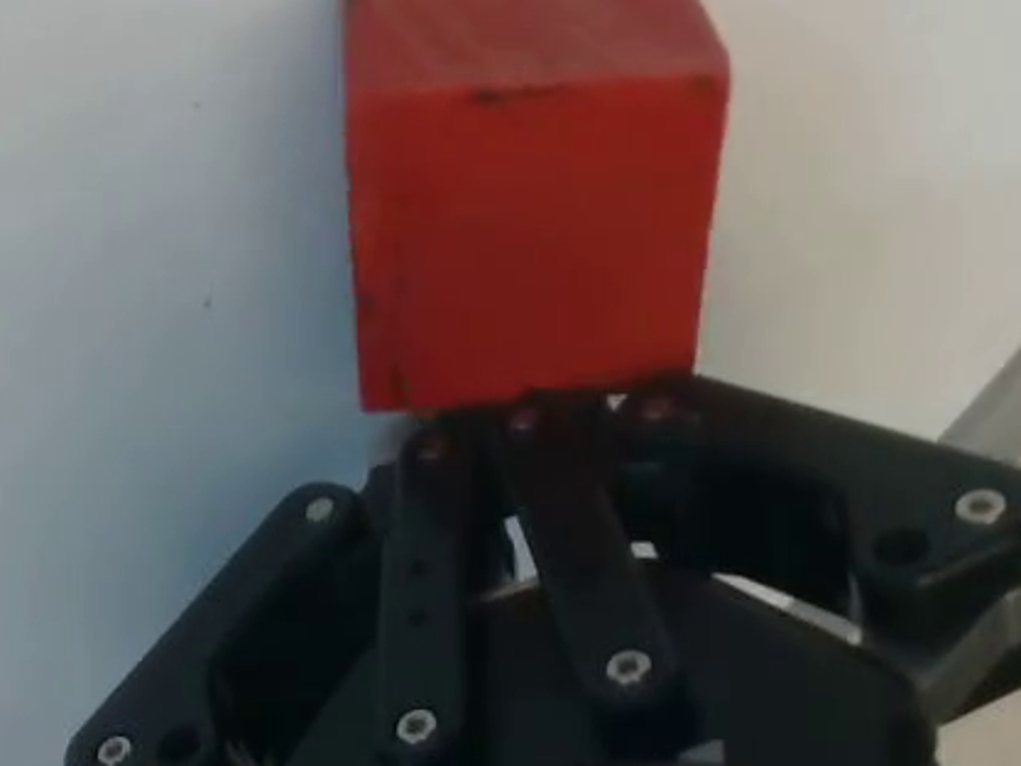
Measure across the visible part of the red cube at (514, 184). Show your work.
True size ≈ 4.4 cm
Opposite edges: (348, 184), (716, 184)
Size in the image = 716 − 348 = 368 px
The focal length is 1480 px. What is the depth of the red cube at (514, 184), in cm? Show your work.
Depth = focal length × true size / size in the image = 1480 × 4.4 / 368 = 17.7 cm
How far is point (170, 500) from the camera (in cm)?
31.2
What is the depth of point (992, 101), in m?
0.255
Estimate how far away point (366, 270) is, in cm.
18.6
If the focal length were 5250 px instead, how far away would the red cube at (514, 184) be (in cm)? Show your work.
Depth = focal length × true size / size in the image = 5250 × 4.4 / 368 = 62.8 cm
